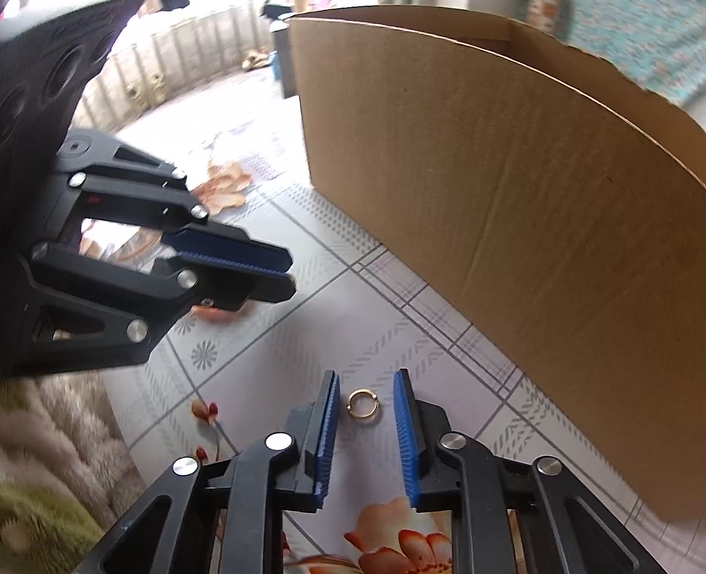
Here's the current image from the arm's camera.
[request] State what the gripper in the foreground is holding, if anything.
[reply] Nothing; its jaws are open
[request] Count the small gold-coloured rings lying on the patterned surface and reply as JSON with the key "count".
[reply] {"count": 1}
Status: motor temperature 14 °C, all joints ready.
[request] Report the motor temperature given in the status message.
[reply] 14 °C
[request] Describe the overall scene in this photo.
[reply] A tabletop with a pattern of flowers and tile-like lines is seen from close up, with a brown cardboard box standing on the right. A small gold-coloured ring lies between the open black and blue jaws in the foreground, and another black and blue gripper reaches in from the left. Some fluffy fabric is visible at the lower left.
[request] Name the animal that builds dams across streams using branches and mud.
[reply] The beaver
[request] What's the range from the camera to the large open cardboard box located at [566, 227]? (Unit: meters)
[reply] 0.073 meters
